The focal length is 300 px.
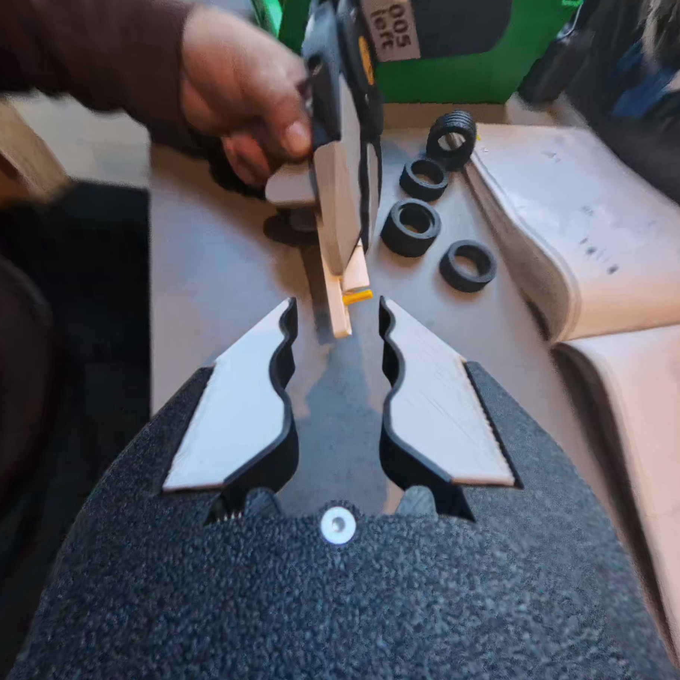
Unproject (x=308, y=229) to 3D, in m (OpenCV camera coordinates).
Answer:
(-0.022, -0.076, 0.203)

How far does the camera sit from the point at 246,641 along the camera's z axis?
4.1 cm

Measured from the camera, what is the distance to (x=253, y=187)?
24.3cm

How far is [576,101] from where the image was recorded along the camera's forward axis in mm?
384

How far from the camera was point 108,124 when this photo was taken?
1147 mm

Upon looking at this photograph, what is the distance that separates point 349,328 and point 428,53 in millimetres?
185

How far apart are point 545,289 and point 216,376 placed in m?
0.244

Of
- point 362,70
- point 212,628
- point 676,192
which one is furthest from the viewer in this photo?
point 676,192

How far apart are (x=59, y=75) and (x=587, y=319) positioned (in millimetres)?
410

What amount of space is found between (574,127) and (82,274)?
22.68 inches

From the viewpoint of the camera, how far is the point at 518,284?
0.253 metres

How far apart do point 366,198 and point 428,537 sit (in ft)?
0.578

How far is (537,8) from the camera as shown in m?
0.267

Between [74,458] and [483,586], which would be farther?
[74,458]

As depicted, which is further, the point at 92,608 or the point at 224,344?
the point at 224,344

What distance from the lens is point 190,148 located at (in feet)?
0.802

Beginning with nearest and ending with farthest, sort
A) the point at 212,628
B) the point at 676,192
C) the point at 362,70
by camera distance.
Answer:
the point at 212,628 → the point at 362,70 → the point at 676,192

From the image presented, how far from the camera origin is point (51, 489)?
216 mm

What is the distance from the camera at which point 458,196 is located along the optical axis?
0.284 m

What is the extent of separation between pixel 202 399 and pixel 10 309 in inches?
9.42

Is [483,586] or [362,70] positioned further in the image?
[362,70]

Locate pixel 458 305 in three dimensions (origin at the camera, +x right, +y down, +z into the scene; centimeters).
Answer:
(9.3, -2.7, 23.5)

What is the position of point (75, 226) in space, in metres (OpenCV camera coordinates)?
(-0.266, -0.115, 0.301)
